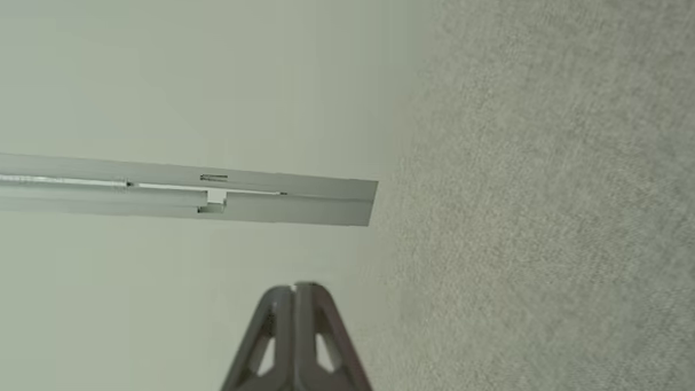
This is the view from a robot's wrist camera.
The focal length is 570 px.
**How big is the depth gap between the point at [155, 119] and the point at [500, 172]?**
About 44.5 centimeters

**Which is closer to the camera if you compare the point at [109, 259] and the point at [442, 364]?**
The point at [442, 364]

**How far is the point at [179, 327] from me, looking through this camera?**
About 83.7 centimeters

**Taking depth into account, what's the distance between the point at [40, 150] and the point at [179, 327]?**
About 32.9 centimeters

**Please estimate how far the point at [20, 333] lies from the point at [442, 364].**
About 74.8 centimeters

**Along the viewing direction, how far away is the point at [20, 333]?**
About 78.5 centimeters

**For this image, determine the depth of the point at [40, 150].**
About 68.6 centimeters

